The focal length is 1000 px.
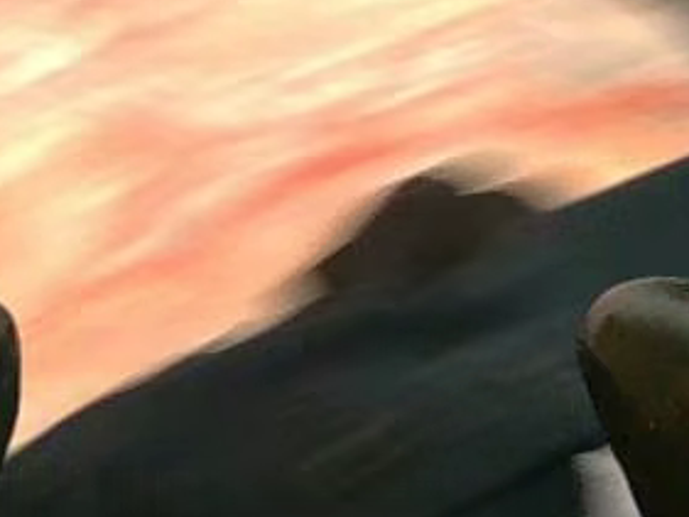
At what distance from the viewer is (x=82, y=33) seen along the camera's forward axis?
2.014ft

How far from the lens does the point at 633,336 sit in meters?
0.096

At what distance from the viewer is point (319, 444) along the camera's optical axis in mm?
183

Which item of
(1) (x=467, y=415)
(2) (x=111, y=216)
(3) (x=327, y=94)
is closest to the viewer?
(1) (x=467, y=415)

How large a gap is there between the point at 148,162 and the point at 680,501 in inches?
15.96

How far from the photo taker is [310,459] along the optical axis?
0.594ft

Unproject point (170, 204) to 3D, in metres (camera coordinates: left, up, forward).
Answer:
(0.077, 0.023, 0.436)

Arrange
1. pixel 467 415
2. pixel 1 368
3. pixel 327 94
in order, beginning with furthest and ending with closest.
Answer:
pixel 327 94, pixel 467 415, pixel 1 368

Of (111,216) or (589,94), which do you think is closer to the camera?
(111,216)

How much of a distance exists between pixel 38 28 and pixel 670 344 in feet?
1.962

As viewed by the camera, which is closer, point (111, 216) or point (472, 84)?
point (111, 216)

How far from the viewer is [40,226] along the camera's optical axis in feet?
1.369

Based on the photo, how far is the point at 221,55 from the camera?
58.5cm

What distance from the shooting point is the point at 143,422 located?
0.197 meters

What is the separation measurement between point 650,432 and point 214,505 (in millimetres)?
102

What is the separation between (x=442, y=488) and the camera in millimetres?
175

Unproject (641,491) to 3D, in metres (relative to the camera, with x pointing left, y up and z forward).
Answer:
(-0.027, -0.022, 0.096)

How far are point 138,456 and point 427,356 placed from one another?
2.32 inches

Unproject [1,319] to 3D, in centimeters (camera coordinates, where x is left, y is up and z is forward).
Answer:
(3.4, -0.6, 9.6)

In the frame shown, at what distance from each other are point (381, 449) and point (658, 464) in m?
0.092

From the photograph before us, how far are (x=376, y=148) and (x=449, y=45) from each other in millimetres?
147

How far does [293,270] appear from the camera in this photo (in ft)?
1.291
